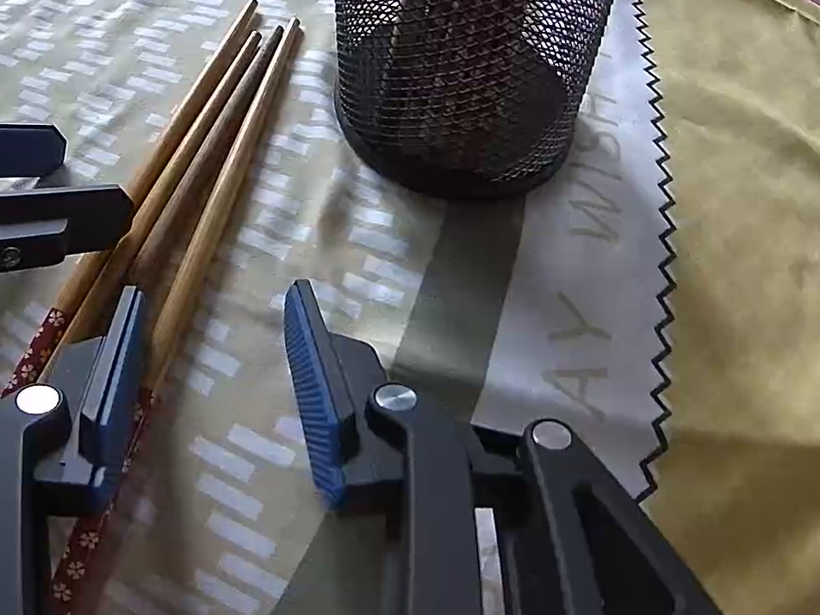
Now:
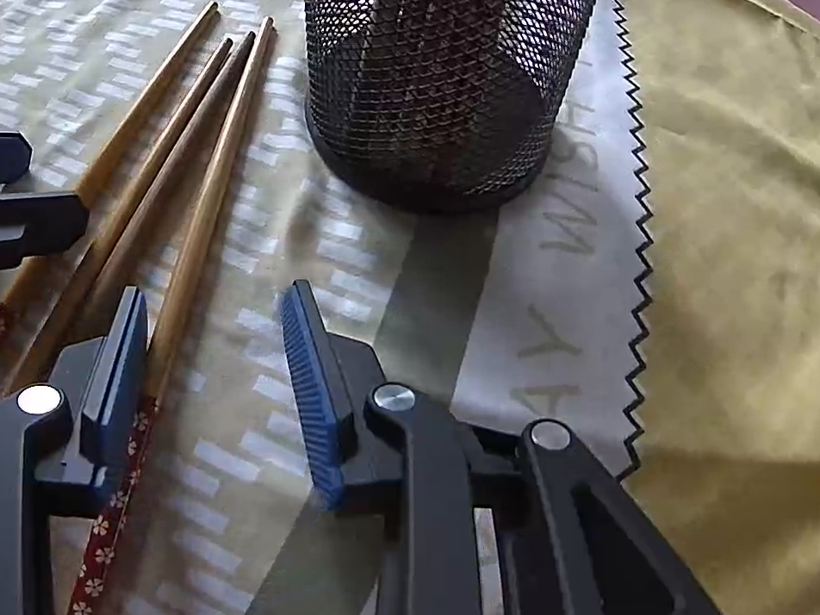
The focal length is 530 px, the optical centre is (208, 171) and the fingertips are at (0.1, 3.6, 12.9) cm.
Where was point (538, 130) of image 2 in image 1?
[563, 118]
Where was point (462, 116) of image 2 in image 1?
[491, 101]
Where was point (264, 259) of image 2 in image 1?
[296, 246]
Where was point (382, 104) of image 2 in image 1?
[413, 91]
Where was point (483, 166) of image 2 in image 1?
[511, 152]
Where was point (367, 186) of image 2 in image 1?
[397, 174]
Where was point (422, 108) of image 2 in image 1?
[451, 93]
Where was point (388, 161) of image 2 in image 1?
[419, 148]
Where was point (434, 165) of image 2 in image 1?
[462, 151]
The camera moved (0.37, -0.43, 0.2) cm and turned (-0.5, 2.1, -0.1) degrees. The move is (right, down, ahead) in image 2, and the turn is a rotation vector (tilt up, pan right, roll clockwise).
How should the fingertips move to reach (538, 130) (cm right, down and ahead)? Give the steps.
In image 1: (563, 118)
Lens distortion: too large to triangulate
Depth by eye ≈ 11.9 cm
Right of the camera ≈ 8.7 cm
Down from the camera ≈ -1.1 cm
From the fingertips = (right, down, depth) − fingertips = (8.7, -1.1, 11.9) − (0.1, 3.6, 12.9) = (8.6, -4.7, -1.0) cm
Is that point where the fingertips would close? no
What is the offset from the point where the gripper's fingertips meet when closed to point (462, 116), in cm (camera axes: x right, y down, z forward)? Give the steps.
In image 1: (491, 101)
Lens distortion: too large to triangulate
Depth by eye ≈ 11.2 cm
Right of the camera ≈ 5.9 cm
Down from the camera ≈ -1.3 cm
From the fingertips = (right, down, depth) − fingertips = (5.9, -1.3, 11.2) − (0.1, 3.6, 12.9) = (5.8, -4.9, -1.7) cm
Is that point where the fingertips would close? no
